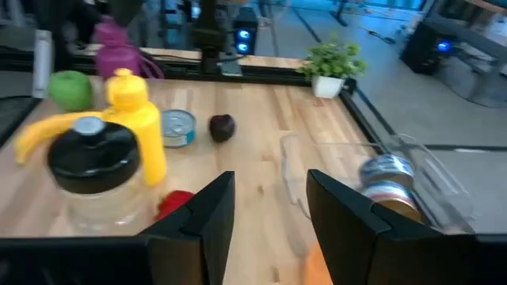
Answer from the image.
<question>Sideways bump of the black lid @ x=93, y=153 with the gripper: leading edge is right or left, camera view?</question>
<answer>left</answer>
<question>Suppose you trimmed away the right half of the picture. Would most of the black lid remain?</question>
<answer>yes</answer>
